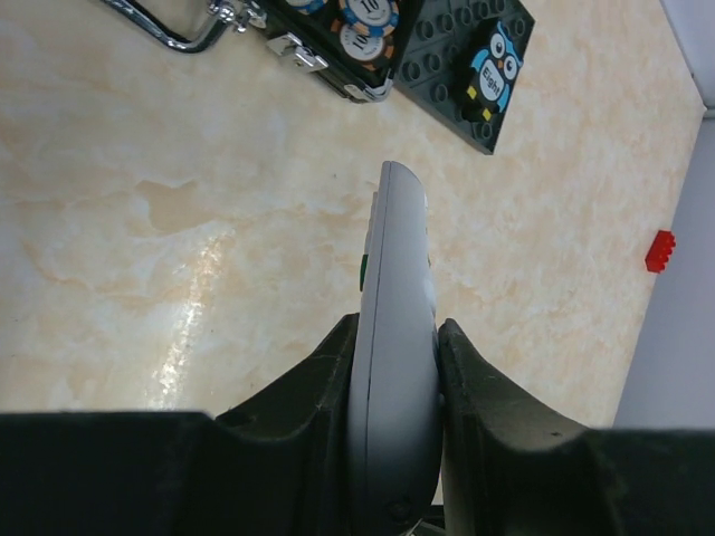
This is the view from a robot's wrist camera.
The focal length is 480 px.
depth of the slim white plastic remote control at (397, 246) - 14 cm.
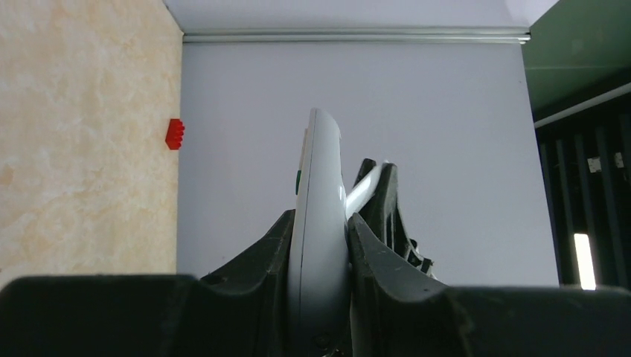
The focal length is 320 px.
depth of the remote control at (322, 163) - 14 cm.
